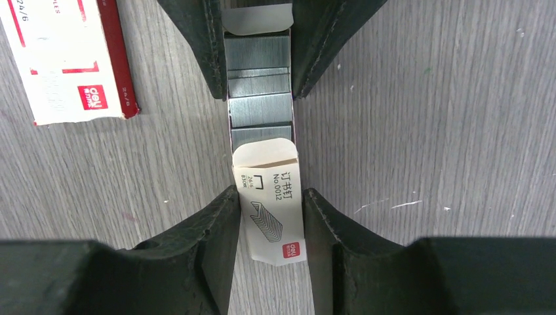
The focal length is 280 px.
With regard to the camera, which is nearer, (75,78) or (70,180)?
(75,78)

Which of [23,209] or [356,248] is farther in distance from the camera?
[23,209]

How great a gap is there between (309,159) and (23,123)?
0.139 metres

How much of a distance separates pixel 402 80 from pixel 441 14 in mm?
32

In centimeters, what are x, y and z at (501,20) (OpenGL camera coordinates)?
(10.4, 6.5, -12.9)

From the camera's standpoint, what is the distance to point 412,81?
13.6cm

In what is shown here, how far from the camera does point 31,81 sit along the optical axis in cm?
11.3

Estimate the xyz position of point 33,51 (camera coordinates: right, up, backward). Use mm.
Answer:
(-94, 42, -109)

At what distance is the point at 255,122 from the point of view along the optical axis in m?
0.119

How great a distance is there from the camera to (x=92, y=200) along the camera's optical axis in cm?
14.8

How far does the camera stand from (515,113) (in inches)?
5.67

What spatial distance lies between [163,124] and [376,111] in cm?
10.4

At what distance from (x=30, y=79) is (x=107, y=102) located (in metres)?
0.030

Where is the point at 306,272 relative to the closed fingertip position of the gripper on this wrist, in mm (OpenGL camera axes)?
(22, -50, -22)

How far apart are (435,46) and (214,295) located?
0.461 ft

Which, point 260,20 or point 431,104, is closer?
point 260,20

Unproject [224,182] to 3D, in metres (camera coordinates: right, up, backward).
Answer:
(-0.026, -0.011, -0.149)

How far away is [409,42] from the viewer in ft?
0.427

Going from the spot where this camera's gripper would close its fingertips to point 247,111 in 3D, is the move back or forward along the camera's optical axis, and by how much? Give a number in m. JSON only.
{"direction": "back", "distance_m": 0.031}

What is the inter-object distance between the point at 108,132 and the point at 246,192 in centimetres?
7.4

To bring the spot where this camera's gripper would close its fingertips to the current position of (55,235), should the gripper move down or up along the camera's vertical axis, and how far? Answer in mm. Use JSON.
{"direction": "down", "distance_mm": 23}

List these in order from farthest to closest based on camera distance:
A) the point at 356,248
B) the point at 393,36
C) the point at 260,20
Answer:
the point at 393,36
the point at 260,20
the point at 356,248

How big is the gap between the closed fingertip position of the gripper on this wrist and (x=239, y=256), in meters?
0.044

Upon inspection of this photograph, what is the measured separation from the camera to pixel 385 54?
0.431 ft

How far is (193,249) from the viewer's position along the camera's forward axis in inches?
2.75

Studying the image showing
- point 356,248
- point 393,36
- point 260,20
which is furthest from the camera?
point 393,36

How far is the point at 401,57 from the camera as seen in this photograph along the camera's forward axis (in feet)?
0.434
